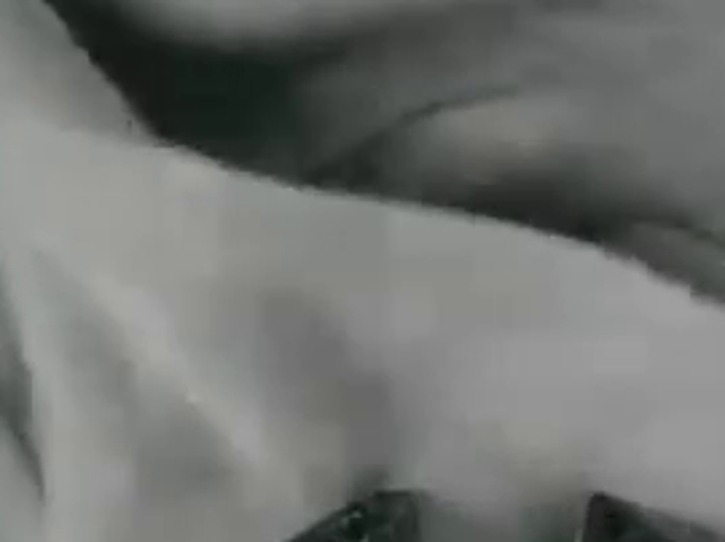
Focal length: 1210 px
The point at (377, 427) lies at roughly 12.9 cm from the camera.
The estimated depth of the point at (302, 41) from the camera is 11.9 cm.
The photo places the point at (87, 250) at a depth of 12.4 cm.
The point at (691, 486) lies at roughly 12.9 cm from the camera.
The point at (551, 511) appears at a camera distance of 13.1 cm.
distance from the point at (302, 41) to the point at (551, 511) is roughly 5.6 cm
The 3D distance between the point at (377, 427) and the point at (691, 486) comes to 3.5 cm.
